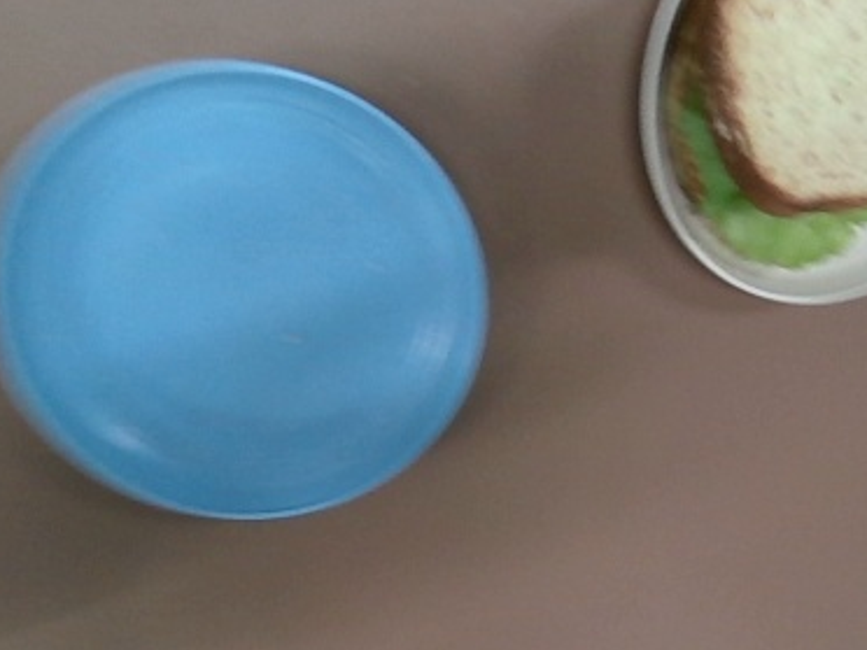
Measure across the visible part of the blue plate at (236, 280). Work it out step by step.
Real span ≈ 19.8 cm
Edges: (231, 61), (231, 516)
Span in the image = 516 - 61 = 455 px
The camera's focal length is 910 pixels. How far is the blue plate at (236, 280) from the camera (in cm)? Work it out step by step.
Distance = focal length * real span / span in the image = 910 * 19.8 / 455 = 39.6 cm
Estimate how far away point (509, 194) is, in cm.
41.1
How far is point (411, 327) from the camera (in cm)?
42.0
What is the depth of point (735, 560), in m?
0.55
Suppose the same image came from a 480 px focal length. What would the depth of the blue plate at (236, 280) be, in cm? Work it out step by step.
Distance = focal length * real span / span in the image = 480 * 19.8 / 455 = 20.9 cm
